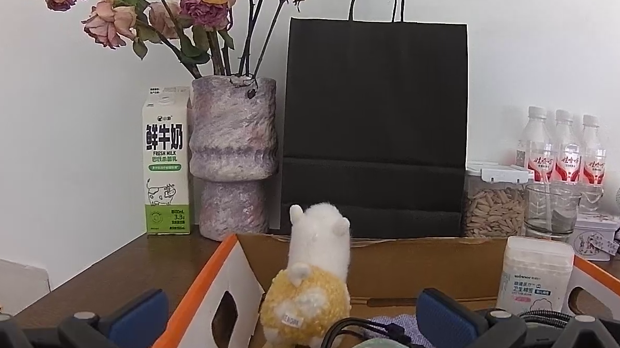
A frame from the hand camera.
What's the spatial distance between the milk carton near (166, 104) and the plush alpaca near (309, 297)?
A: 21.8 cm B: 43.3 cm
B

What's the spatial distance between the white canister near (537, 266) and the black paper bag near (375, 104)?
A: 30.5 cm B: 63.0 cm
A

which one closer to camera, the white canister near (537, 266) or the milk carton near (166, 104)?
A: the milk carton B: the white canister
B

